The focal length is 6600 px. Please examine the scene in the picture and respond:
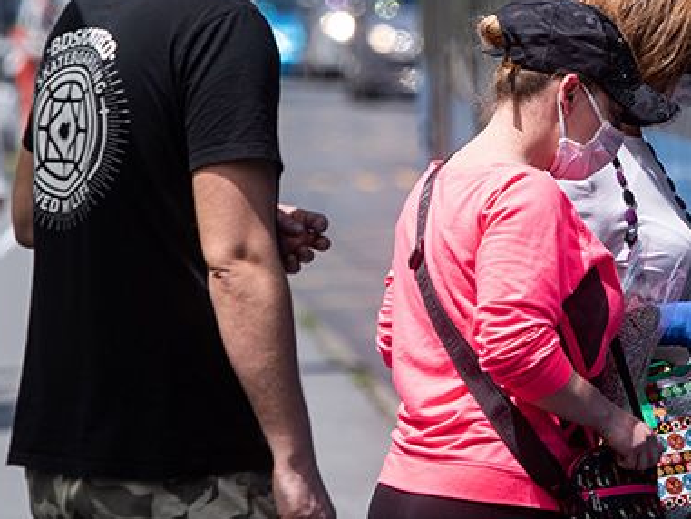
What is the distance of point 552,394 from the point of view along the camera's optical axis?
8.76m

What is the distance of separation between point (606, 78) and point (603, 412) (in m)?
0.52

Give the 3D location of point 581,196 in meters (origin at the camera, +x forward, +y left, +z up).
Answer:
(9.42, -0.34, 0.09)

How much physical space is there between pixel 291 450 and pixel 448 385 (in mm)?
528

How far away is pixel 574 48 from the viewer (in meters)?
9.04

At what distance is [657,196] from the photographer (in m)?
9.72

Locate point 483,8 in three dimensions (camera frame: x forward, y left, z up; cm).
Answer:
(2447, -51, 93)

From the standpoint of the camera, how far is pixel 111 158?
8.44 meters

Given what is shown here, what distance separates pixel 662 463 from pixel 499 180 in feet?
3.31

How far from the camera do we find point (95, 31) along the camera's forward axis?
854cm

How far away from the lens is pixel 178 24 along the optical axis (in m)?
8.40

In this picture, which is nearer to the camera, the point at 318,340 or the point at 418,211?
the point at 418,211

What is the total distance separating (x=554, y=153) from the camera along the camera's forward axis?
360 inches

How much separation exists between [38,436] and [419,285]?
65 cm

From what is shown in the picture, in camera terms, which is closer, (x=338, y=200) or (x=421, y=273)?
(x=421, y=273)

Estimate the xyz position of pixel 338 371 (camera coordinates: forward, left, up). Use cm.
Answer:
(2800, 3, -47)

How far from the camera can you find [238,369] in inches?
332

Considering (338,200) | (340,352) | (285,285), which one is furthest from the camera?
(338,200)

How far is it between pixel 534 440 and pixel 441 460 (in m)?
0.13

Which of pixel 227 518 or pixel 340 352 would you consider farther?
pixel 340 352

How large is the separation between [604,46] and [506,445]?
22.9 inches

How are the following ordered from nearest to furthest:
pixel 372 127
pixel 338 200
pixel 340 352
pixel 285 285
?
1. pixel 285 285
2. pixel 340 352
3. pixel 338 200
4. pixel 372 127

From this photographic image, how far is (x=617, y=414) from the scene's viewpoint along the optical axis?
352 inches
